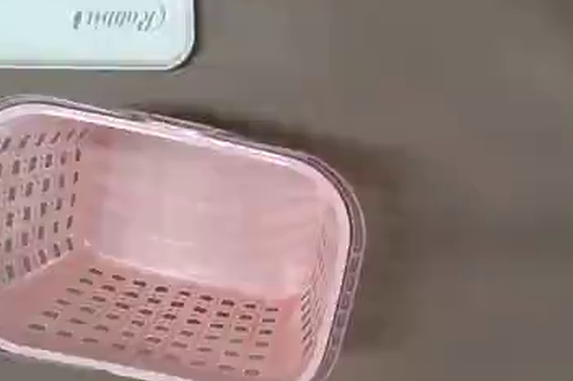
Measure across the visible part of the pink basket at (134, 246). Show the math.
True span ~ 20.1 cm
Opposite edges: (122, 375), (175, 120)
Span in the image = sqrt((175 - 122)**2 + (375 - 120)**2) = 260 px
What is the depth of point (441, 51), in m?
0.593
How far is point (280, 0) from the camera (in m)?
0.583
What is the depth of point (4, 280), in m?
0.505
